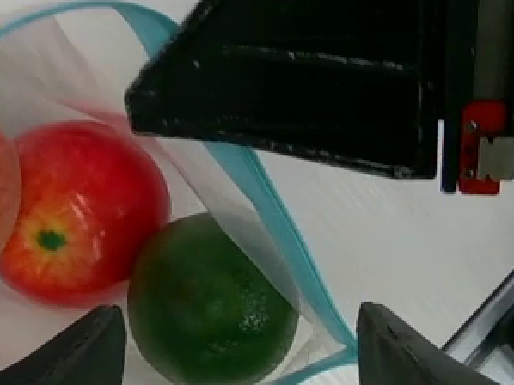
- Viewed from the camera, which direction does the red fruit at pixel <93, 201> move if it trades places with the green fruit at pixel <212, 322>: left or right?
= right
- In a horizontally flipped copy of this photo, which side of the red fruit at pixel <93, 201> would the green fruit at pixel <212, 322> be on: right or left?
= left
